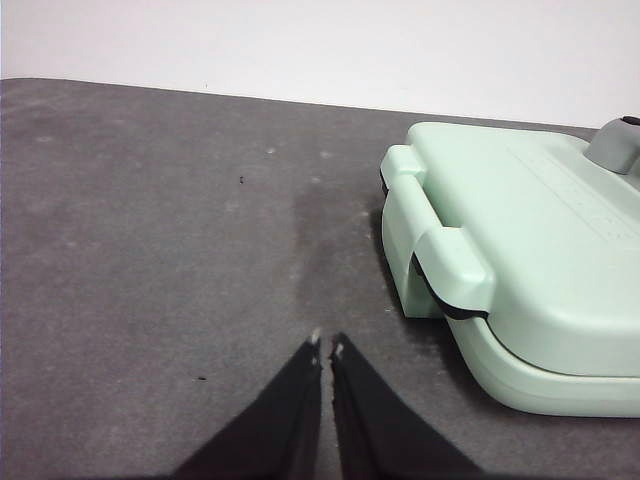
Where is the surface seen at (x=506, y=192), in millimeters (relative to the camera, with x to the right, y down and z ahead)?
(114, -31, 290)

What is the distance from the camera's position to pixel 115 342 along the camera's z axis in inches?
10.43

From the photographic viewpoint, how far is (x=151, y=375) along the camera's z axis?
0.249 m

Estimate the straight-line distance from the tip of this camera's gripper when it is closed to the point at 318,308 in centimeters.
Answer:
18.8

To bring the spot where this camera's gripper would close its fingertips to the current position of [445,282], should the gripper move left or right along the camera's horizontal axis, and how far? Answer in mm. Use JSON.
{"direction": "right", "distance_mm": 60}

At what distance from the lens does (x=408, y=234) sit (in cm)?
28.6

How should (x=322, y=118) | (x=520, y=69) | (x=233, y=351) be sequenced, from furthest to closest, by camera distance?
(x=520, y=69) → (x=322, y=118) → (x=233, y=351)

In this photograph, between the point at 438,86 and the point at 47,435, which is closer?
the point at 47,435

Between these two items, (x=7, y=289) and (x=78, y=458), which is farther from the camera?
(x=7, y=289)

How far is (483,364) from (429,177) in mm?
140

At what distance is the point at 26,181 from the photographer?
401 millimetres

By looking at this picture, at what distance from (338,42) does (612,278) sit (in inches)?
21.28

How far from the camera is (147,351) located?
26.2 centimetres

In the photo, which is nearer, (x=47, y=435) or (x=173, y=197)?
(x=47, y=435)

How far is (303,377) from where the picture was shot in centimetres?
9.5

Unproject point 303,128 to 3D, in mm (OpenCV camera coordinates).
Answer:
(-32, -148, 598)

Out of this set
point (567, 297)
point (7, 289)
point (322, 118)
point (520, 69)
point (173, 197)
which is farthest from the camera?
point (520, 69)

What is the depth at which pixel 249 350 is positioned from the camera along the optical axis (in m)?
0.272

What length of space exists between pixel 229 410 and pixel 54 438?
81 mm

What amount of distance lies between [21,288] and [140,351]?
9.9 cm

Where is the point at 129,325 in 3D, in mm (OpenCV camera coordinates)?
(-120, 52, 277)

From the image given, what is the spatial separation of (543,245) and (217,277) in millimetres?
211

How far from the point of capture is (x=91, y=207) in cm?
37.9

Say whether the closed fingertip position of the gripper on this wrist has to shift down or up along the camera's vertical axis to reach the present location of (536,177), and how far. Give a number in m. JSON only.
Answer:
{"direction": "up", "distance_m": 0.073}

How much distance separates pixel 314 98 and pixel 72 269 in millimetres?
474

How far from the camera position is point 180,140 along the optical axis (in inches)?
20.32

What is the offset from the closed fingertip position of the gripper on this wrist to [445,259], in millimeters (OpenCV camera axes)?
(61, -20, 116)
